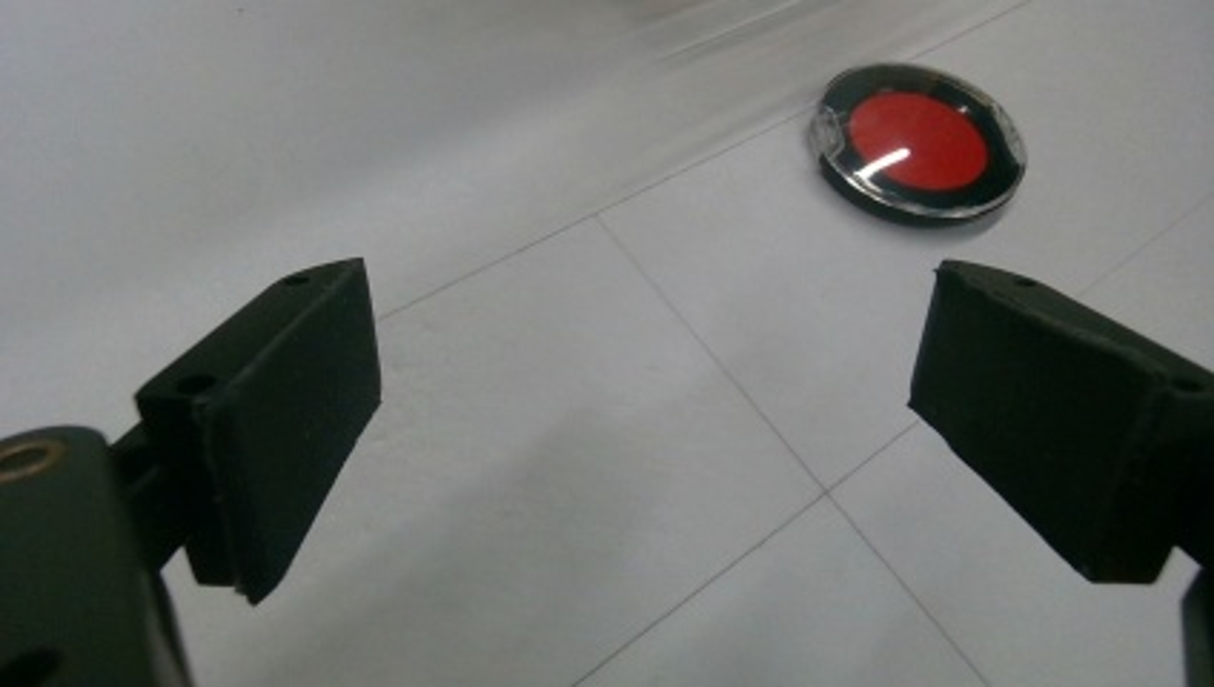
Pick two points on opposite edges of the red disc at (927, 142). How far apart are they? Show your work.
True span ≈ 4.0 cm
Opposite edges: (851, 124), (985, 157)
Apparent span = √((985 - 851)² + (157 - 124)²) = 138 px
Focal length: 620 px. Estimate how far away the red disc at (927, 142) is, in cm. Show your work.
Depth = focal length · true span / apparent span = 620 · 4.0 / 138 = 18.0 cm
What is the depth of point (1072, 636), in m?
0.13
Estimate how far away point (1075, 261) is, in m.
0.17
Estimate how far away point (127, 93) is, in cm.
18.6
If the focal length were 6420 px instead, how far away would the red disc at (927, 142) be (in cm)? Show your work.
Depth = focal length · true span / apparent span = 6420 · 4.0 / 138 = 186.1 cm
